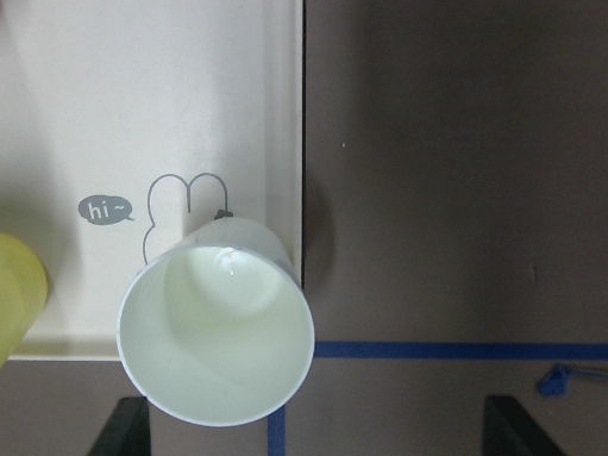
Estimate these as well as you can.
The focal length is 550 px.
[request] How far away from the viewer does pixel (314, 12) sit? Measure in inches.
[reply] roughly 10.5 in
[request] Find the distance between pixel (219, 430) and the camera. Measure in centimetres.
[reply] roughly 32.0 cm
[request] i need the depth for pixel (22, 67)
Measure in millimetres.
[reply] roughly 268 mm
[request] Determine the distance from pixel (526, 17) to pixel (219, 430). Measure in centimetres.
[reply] roughly 27.3 cm
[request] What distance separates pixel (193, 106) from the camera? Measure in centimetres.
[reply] roughly 27.4 cm
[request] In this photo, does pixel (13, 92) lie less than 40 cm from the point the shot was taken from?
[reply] yep
